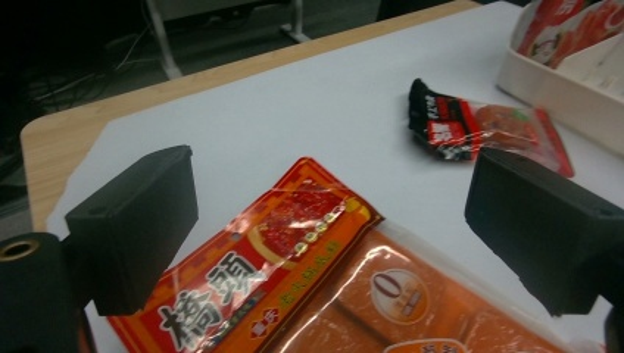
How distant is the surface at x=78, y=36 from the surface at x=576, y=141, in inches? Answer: The actual distance between the surface at x=576, y=141 and the surface at x=78, y=36 is close to 83 inches.
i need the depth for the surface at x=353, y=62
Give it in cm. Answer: Along the camera's viewing axis, the surface at x=353, y=62 is 43 centimetres out.
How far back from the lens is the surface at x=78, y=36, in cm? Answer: The camera is separated from the surface at x=78, y=36 by 164 centimetres.
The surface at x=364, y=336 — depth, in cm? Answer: The depth of the surface at x=364, y=336 is 18 centimetres.
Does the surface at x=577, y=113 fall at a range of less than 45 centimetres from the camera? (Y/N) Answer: Y
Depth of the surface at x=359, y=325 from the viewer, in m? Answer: Seen from the camera, the surface at x=359, y=325 lies at a depth of 0.19 metres.
